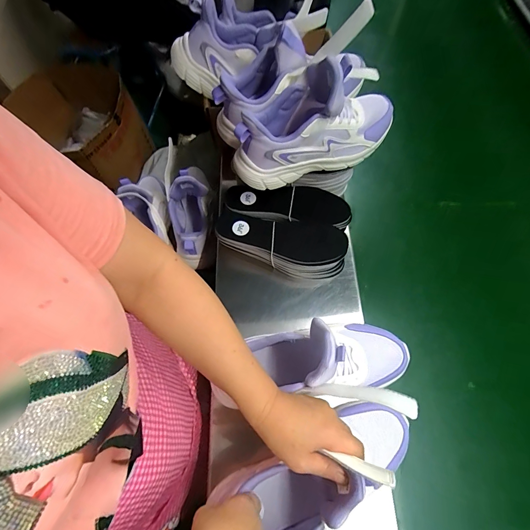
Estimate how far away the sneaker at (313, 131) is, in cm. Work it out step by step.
Opposite edges: (252, 188), (384, 95)
Physical size across the line of sight ≈ 24.8 cm
Size in the image = √((384 − 252)² + (188 − 95)²) = 161 px
Focal length ≈ 310 px
Depth = focal length × physical size / size in the image = 310 × 24.8 / 161 = 47.8 cm
